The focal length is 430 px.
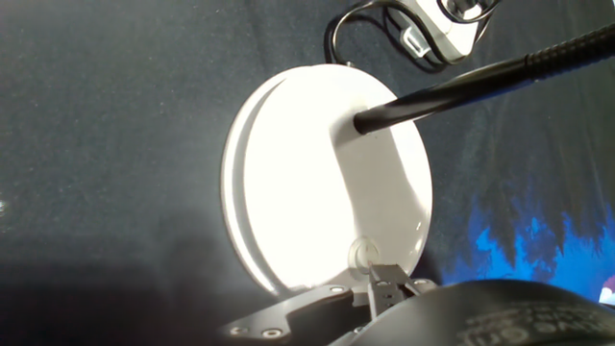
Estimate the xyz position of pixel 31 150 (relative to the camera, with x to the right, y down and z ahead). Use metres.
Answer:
(-0.111, -0.010, 0.171)

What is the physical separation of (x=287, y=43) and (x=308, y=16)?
0.088 ft

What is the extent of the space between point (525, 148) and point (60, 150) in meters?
0.39

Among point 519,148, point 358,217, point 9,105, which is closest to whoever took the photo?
point 9,105

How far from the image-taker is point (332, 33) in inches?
10.75

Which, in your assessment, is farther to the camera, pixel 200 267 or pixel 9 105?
pixel 200 267

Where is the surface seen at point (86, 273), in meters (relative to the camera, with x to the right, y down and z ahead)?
(-0.092, 0.040, 0.178)

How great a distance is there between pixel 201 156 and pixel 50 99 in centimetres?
6.7

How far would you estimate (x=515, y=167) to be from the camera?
405 mm

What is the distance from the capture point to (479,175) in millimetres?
366

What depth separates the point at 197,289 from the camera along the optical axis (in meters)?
0.20

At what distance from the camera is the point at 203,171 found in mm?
214

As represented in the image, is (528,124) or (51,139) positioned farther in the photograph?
(528,124)

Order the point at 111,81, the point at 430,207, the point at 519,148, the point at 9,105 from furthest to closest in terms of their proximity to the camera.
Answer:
the point at 519,148
the point at 430,207
the point at 111,81
the point at 9,105

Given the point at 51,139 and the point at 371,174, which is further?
the point at 371,174

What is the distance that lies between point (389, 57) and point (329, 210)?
142 millimetres

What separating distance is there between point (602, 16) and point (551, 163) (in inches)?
11.93

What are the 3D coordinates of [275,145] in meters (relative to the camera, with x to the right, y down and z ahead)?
(-0.019, -0.014, 0.214)

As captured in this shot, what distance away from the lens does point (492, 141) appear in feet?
1.26

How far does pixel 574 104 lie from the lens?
0.51 m

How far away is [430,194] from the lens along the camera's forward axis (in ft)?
0.93

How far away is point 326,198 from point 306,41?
10.2 cm

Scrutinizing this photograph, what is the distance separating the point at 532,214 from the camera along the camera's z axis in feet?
1.36
